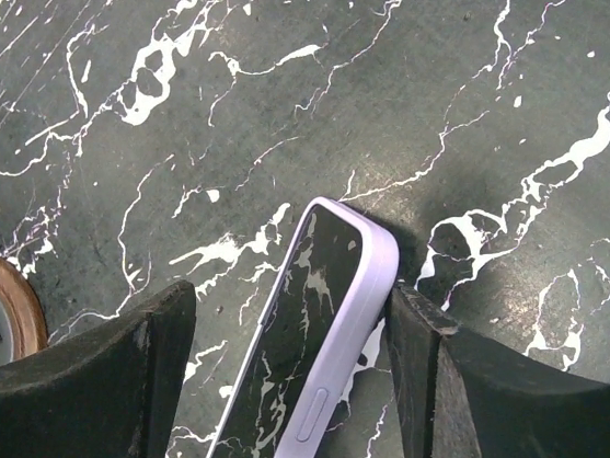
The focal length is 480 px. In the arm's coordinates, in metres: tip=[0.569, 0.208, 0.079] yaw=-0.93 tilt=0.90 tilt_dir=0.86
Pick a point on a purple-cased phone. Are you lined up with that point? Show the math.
Purple-cased phone: pixel (336, 276)
Where the gripper would land if lowered straight down: (328, 275)
Gap right in the picture ≈ 0.016 m
Gap up in the picture ≈ 0.005 m
Picture right, in the arm's axes = (cos(yaw), sin(yaw)) = (cos(-0.93), sin(-0.93)) = (0.598, -0.802)
Picture up, in the arm's axes = (-sin(yaw), cos(yaw)) = (0.802, 0.598)
Move = gap right × picture right + gap up × picture up = 0.016 × (0.598, -0.802) + 0.005 × (0.802, 0.598) = (0.014, -0.010) m
New position = tip + move = (0.569, 0.208) + (0.014, -0.010) = (0.583, 0.198) m
Distance to move = √(0.014² + (-0.010)²) = 0.017 m
Lined up (within 0.02 m)? 0.017 < 0.02, so yes
